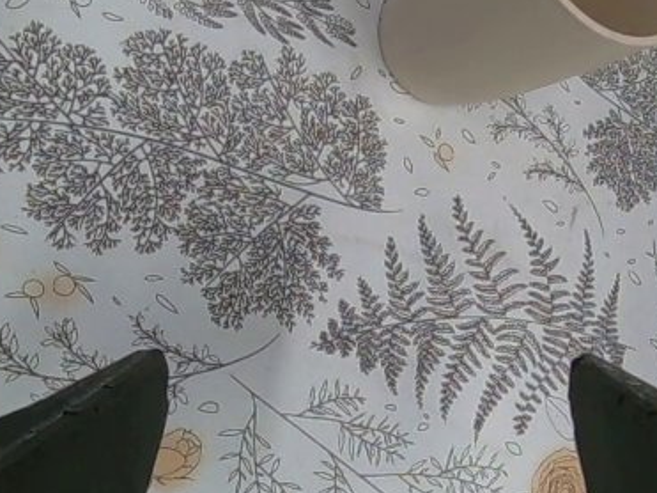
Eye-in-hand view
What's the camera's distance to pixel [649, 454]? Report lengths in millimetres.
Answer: 101 millimetres
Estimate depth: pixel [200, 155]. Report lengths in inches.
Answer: 9.8 inches
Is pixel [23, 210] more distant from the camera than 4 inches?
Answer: yep
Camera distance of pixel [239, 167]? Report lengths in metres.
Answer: 0.253 metres
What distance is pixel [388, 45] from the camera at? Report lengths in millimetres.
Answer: 273 millimetres
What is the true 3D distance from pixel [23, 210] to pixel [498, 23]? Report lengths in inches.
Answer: 6.2 inches
